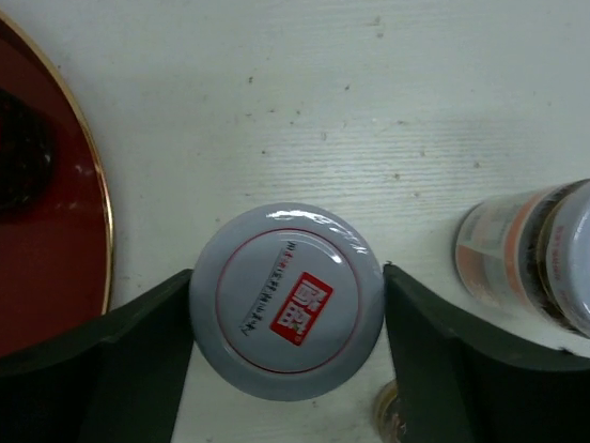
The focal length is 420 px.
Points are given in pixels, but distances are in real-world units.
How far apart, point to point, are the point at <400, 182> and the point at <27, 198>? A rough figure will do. 19 centimetres.
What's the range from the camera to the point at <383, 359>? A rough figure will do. 22 centimetres.
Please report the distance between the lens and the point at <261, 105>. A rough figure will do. 23 centimetres.
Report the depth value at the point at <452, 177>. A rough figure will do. 23 centimetres.
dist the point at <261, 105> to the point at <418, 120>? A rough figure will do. 9 centimetres.
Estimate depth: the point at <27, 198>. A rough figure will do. 21 centimetres.
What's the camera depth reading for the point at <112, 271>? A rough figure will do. 20 centimetres.
